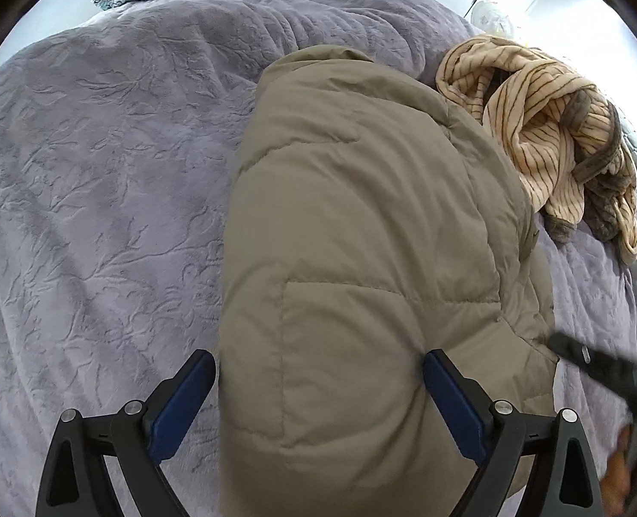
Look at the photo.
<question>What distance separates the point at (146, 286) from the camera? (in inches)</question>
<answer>6.3 in</answer>
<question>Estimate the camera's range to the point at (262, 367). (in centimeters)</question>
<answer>9.0 cm</answer>
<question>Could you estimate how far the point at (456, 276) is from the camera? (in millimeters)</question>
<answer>117 mm</answer>
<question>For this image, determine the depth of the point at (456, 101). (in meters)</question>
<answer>0.425 m</answer>
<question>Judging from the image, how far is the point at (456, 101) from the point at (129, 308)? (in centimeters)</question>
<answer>61.9 cm</answer>
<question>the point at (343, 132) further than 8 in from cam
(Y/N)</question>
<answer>N</answer>
